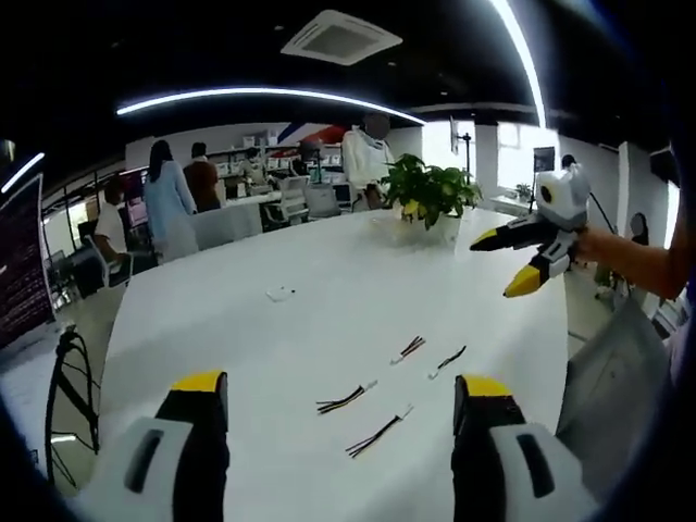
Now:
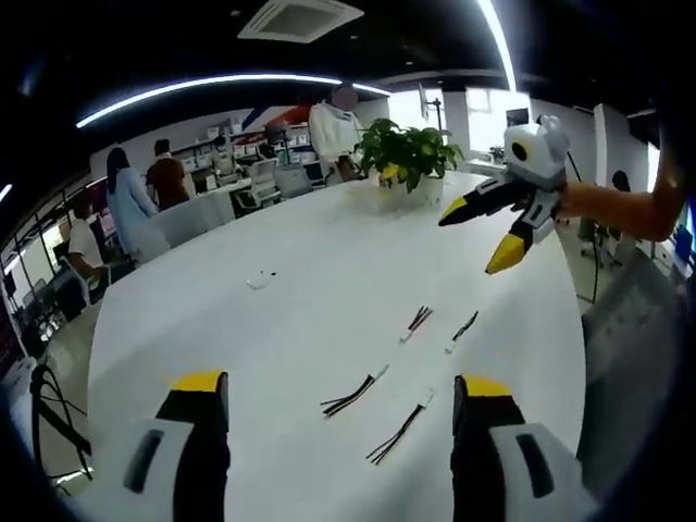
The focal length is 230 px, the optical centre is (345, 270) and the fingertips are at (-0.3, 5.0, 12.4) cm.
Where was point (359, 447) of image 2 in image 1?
[341, 442]
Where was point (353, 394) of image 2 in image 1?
[345, 399]
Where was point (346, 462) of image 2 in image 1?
[330, 454]
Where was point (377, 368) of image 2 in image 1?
[368, 381]
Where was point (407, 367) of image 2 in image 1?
[393, 384]
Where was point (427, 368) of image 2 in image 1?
[411, 387]
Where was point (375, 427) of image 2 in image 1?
[357, 428]
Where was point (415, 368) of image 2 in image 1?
[400, 386]
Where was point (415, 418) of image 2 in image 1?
[392, 426]
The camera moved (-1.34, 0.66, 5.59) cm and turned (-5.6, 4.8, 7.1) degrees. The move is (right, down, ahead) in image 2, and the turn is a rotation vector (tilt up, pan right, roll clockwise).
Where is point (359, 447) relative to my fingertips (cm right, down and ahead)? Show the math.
Same point in image 1: (341, 442)
Lens distortion: large, but it has little effect on this depth
With the camera's turn undone = (341, 442) rotated by (5.6, -4.8, -7.1) degrees = (341, 410)
Disparity in y = 410 − 447 = -37 px
Pixels from centre = 410 − 270 = 140 px
Depth = (focal length × move down − pixels from centre × move ahead) ÷ disparity = (230 × 0.66 − 140 × 5.59) ÷ (-37) = (151.8 − 782.6) ÷ (-37) = -630.8 ÷ (-37) = 17.0 cm
Right of the camera ≈ 1.3 cm
Down from the camera ≈ 16.8 cm
From the fingertips = (right, down, depth) − fingertips = (1.3, 16.8, 17.0) − (-0.3, 5.0, 12.4) = (1.6, 11.8, 4.6) cm
Would closing now pinch that exact spot? no
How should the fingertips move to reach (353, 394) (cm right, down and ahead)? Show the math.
Same point in image 1: (345, 399)
Lens distortion: too large to triangulate
Depth ≈ 22.4 cm
Right of the camera ≈ 0.9 cm
Down from the camera ≈ 13.5 cm
From the fingertips = (right, down, depth) − fingertips = (0.9, 13.5, 22.4) − (-0.3, 5.0, 12.4) = (1.2, 8.5, 10.0) cm
Would closing now pinch that exact spot? no
